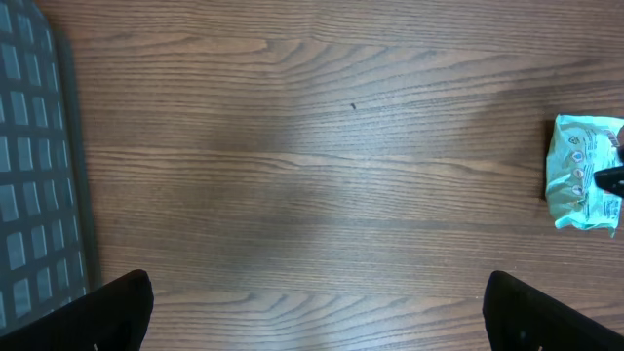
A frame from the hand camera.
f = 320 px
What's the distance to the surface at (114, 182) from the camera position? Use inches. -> The surface at (114, 182) sits about 13.8 inches away.
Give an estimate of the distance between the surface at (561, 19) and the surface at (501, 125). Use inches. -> About 5.2 inches.
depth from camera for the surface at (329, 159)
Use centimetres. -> The depth is 35.3 centimetres.
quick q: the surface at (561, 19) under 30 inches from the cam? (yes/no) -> yes
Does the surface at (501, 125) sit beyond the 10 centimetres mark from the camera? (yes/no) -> yes
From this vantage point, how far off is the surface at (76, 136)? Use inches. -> Roughly 13.4 inches.
